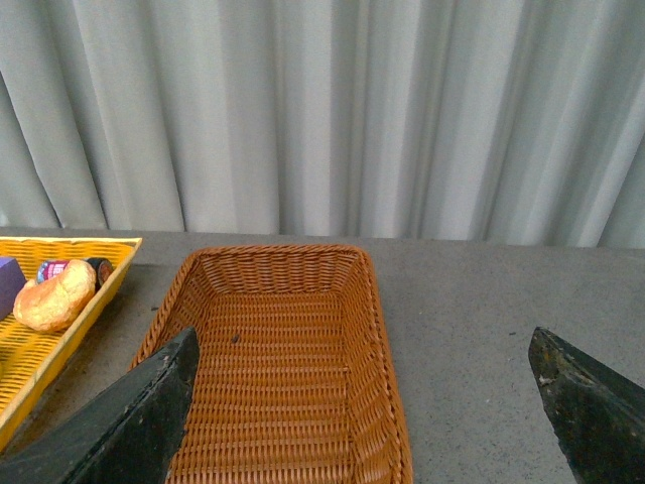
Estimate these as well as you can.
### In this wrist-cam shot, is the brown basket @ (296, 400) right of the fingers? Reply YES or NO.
NO.

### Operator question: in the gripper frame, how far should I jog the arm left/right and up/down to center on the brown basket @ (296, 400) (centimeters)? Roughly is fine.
Left by 4 centimeters, then down by 26 centimeters.

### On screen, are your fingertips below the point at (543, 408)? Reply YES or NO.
NO.

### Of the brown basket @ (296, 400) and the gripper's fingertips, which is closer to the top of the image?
The gripper's fingertips.

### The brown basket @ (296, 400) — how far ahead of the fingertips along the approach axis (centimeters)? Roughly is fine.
About 19 centimeters.

